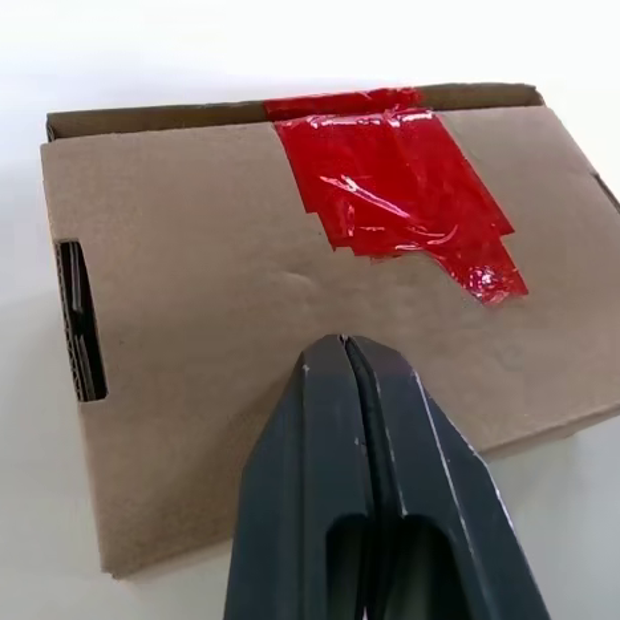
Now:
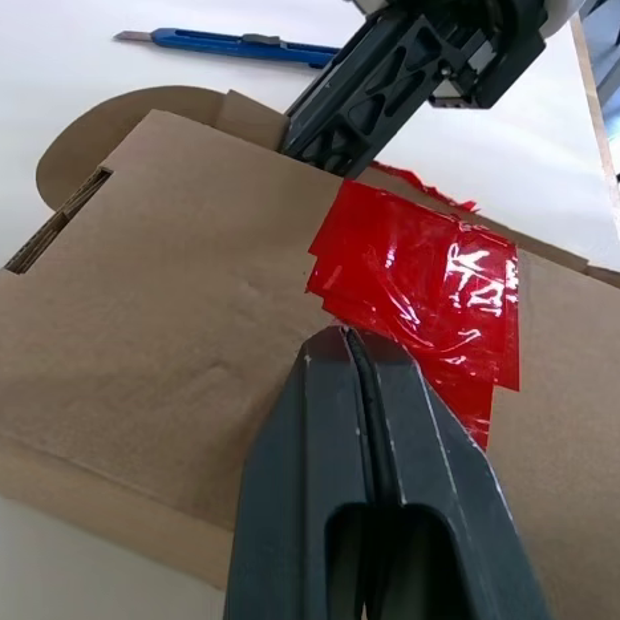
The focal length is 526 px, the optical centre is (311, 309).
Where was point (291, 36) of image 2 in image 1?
out of view
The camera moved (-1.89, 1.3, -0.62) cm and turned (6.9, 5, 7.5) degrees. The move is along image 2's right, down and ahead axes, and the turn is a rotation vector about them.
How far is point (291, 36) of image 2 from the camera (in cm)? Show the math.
Same point in image 1: out of view, so can't triangulate
Estimated depth ≈ 33.9 cm
